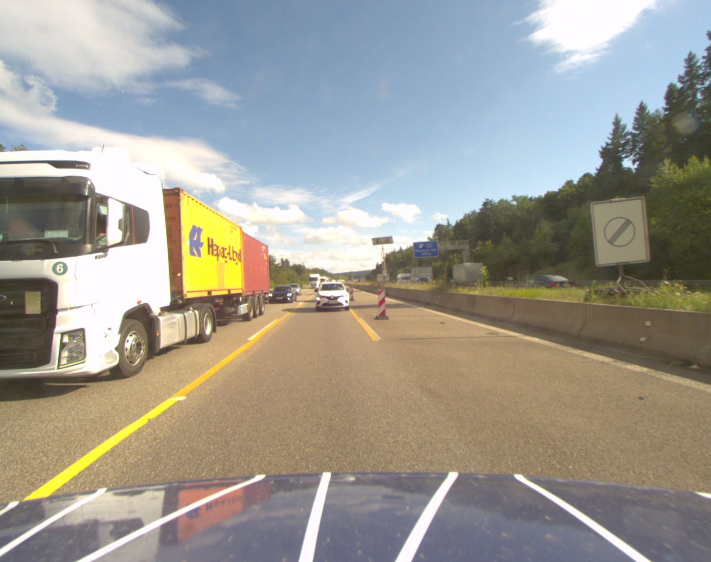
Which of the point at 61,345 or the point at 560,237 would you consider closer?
the point at 61,345

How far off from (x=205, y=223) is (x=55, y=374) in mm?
6028

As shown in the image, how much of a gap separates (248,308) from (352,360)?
8431 mm

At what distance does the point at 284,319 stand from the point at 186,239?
863cm

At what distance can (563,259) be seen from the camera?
2445 inches

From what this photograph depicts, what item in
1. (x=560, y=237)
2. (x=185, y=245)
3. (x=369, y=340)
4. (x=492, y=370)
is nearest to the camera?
(x=492, y=370)

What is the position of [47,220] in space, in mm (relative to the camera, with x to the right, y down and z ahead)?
(-5354, -1033, 6072)

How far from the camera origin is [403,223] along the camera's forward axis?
49.2 ft

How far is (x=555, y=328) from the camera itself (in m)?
10.6

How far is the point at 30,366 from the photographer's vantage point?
15.6ft

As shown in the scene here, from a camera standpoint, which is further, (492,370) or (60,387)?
(492,370)

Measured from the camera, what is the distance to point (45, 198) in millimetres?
4953

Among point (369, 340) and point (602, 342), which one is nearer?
point (602, 342)

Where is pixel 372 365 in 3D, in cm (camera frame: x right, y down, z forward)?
(28, 167, 747)

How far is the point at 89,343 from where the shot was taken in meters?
4.97

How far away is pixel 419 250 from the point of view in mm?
73437

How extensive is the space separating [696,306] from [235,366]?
8.60 m

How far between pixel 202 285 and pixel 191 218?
5.93 feet

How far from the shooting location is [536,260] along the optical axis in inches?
2259

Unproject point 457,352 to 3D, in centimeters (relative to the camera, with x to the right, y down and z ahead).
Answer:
(221, 161, 856)

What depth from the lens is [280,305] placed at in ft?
89.6

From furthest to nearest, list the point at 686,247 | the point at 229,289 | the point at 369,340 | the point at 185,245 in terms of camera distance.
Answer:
the point at 686,247, the point at 229,289, the point at 369,340, the point at 185,245

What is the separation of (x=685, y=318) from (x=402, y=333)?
6.43m
